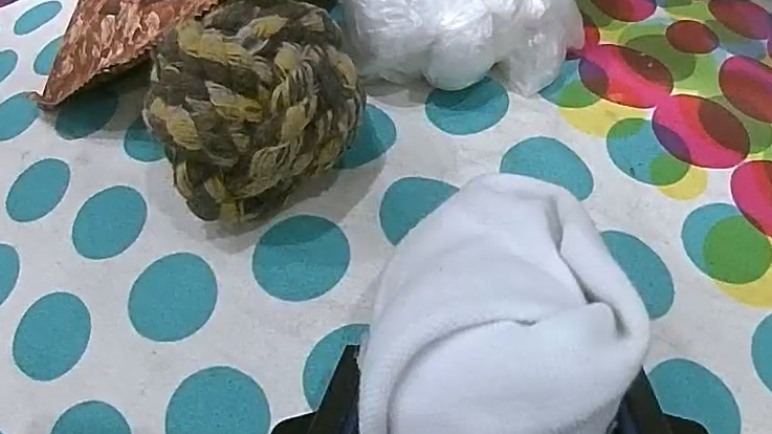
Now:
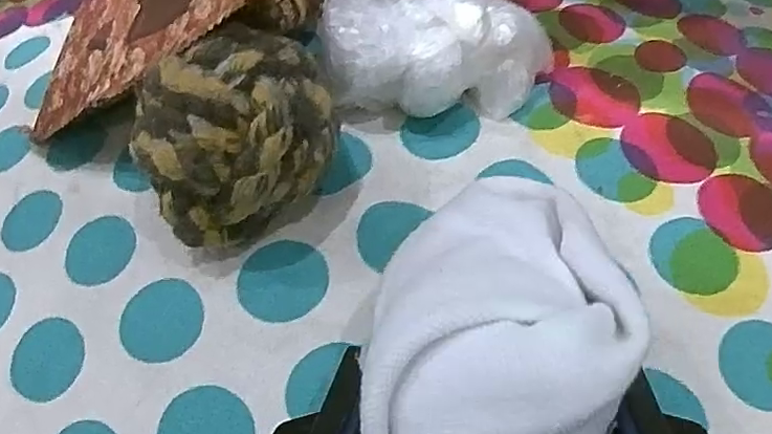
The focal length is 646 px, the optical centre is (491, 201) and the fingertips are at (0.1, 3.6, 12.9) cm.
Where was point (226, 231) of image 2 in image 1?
[243, 204]
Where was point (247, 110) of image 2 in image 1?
[269, 77]
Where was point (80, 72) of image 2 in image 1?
[91, 37]
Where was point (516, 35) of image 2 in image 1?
[549, 8]
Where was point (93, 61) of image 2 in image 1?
[106, 26]
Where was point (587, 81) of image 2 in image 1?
[617, 59]
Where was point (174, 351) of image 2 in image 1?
[185, 329]
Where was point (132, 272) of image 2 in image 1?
[143, 245]
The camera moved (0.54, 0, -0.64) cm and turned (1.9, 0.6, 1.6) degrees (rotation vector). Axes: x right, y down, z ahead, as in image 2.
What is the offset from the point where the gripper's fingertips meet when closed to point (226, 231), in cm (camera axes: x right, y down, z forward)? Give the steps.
Same point in image 1: (243, 204)
Lens distortion: too large to triangulate
Depth by eye ≈ 15.3 cm
Right of the camera ≈ -6.7 cm
Down from the camera ≈ 0.7 cm
From the fingertips = (right, down, depth) − fingertips = (-6.7, 0.7, 15.3) − (0.1, 3.6, 12.9) = (-6.8, -2.9, 2.4) cm
Between the fingers? no
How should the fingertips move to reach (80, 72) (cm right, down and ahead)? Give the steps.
Same point in image 1: (91, 37)
Lens distortion: too large to triangulate
Depth by eye ≈ 18.1 cm
Right of the camera ≈ -13.8 cm
Down from the camera ≈ -4.3 cm
From the fingertips = (right, down, depth) − fingertips = (-13.8, -4.3, 18.1) − (0.1, 3.6, 12.9) = (-13.9, -7.9, 5.2) cm
Between the fingers? no
